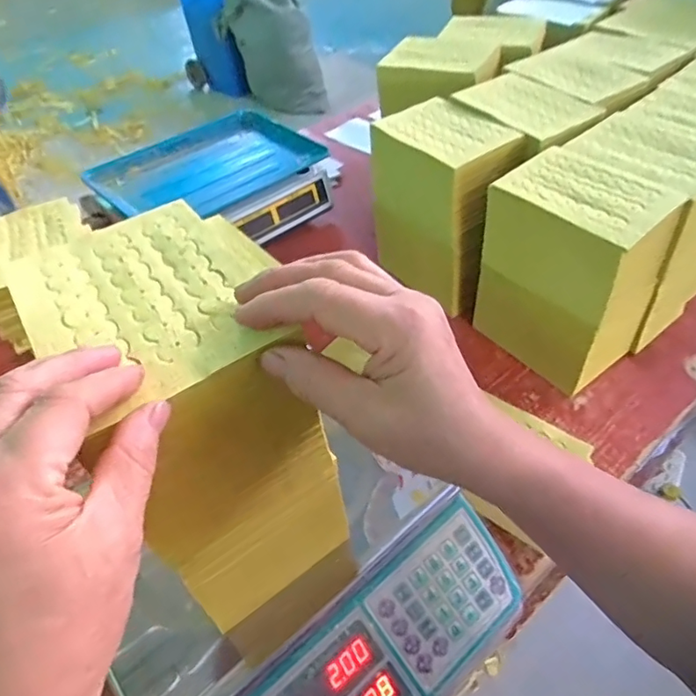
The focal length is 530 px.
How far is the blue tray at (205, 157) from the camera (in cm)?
84.6
